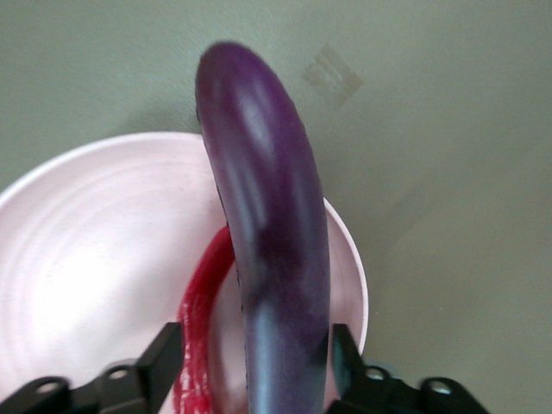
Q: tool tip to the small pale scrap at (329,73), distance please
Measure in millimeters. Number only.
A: 143
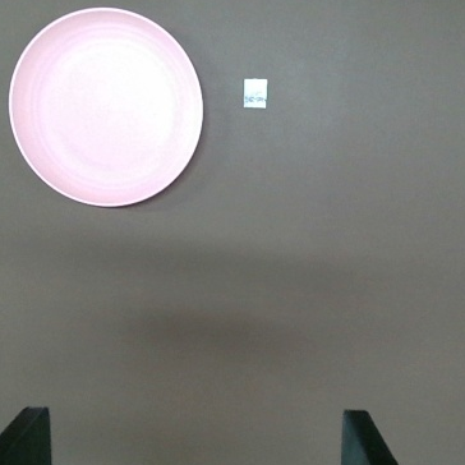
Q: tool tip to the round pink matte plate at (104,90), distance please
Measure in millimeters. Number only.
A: 431
